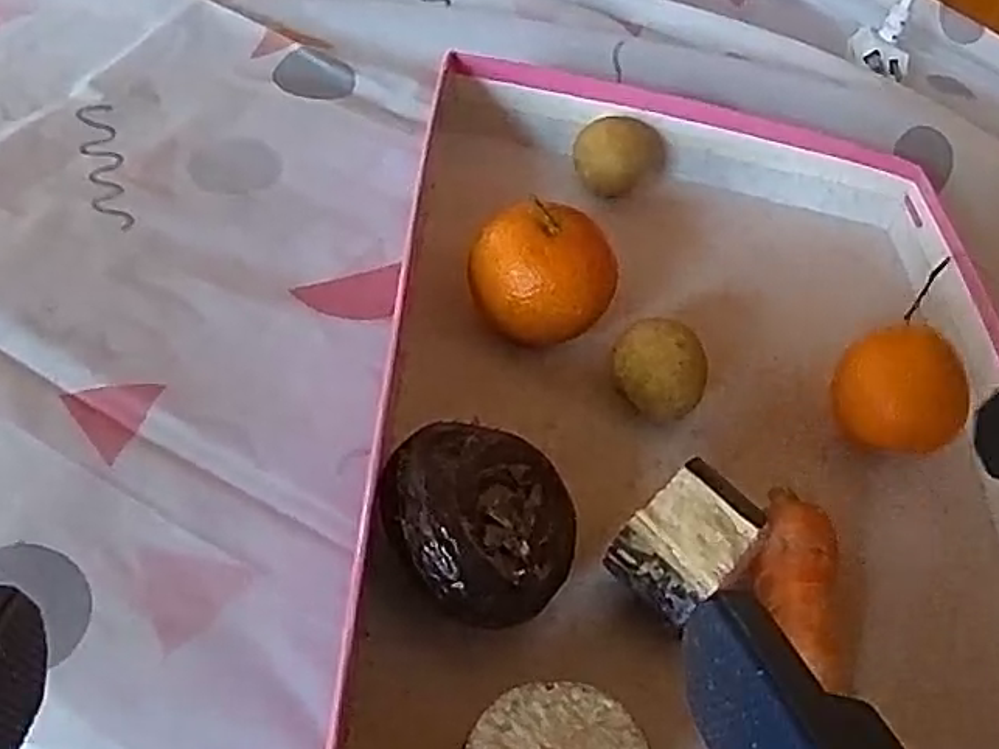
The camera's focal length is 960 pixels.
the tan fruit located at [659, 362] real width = 0.027 metres
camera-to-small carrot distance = 0.200 metres
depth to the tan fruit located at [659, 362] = 0.235 metres
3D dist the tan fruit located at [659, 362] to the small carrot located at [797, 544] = 0.059 metres
